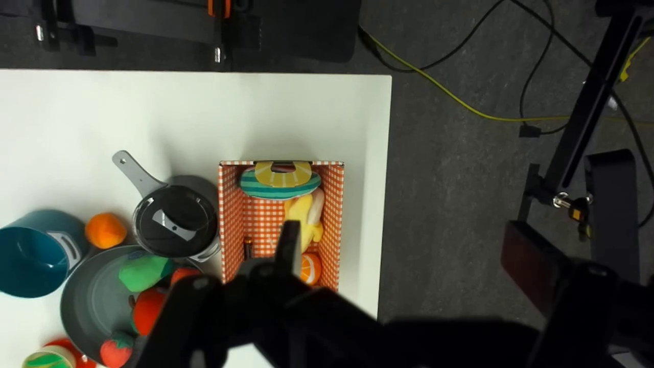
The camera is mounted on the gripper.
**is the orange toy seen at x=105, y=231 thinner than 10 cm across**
yes

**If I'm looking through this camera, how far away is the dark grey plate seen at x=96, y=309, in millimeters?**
648 mm

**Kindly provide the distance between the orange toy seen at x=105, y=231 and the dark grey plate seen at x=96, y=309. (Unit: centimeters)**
17.0 cm

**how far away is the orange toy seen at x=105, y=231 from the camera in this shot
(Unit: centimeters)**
57.8 cm

